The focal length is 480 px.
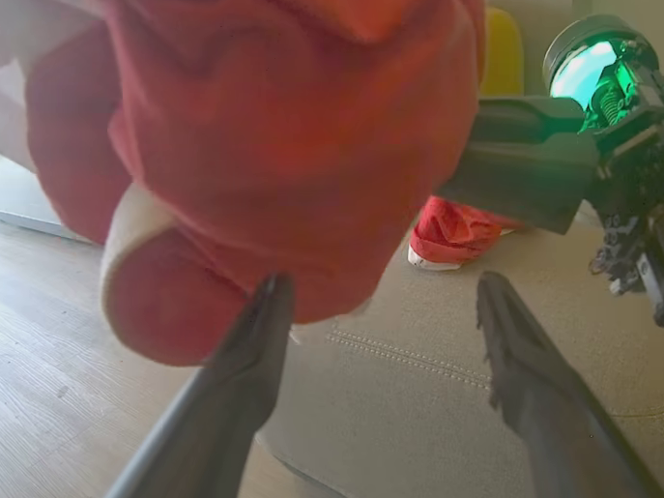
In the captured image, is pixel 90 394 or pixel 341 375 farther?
pixel 90 394

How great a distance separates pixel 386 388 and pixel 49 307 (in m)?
1.344

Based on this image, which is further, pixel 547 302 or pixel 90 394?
pixel 90 394

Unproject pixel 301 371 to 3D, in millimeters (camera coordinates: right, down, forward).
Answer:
(-34, 139, 554)

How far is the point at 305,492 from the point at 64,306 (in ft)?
3.495

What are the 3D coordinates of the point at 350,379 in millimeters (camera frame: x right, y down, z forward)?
(20, 136, 505)

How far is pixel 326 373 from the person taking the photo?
0.529 meters

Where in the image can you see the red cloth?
(246, 91)

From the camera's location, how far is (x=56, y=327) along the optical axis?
1.375 metres

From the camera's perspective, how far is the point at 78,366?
1177 mm

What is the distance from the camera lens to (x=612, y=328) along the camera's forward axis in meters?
0.401

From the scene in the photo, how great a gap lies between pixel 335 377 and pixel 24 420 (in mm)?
828

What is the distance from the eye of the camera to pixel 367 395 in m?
0.491

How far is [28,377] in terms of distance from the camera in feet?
3.849

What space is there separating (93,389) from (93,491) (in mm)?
304

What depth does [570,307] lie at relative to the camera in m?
0.434

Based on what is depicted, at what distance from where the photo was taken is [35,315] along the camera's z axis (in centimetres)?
146.6

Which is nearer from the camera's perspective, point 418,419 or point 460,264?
point 418,419
